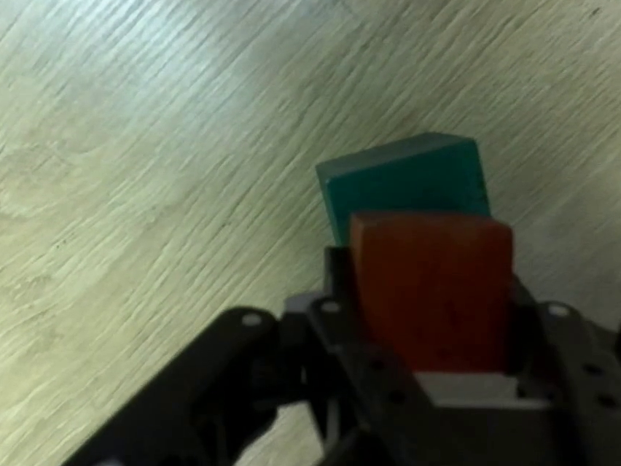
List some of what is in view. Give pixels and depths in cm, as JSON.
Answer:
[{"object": "orange block", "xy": [435, 292], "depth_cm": 14.0}, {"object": "green block", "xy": [407, 182], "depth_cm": 16.9}]

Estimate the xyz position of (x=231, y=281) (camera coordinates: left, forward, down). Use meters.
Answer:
(0.034, 0.232, 0.021)

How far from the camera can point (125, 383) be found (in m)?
0.24

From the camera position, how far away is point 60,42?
20.5 cm

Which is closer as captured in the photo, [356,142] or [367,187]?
[367,187]

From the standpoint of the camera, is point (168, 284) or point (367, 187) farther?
point (168, 284)

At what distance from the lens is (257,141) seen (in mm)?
218

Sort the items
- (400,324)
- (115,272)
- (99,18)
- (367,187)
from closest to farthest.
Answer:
(400,324) < (367,187) < (99,18) < (115,272)

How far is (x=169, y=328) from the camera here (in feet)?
0.77

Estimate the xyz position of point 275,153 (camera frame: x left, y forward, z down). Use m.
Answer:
(0.015, 0.220, -0.033)

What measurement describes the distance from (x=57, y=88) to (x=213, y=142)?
2.50 inches

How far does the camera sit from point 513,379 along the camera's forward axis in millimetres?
139

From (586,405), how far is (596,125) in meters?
0.17

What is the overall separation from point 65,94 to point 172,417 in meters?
0.17

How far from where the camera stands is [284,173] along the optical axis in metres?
0.22

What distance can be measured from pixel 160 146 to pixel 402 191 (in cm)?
10.4

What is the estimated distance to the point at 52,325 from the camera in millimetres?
231

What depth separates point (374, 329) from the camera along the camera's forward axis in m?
0.14
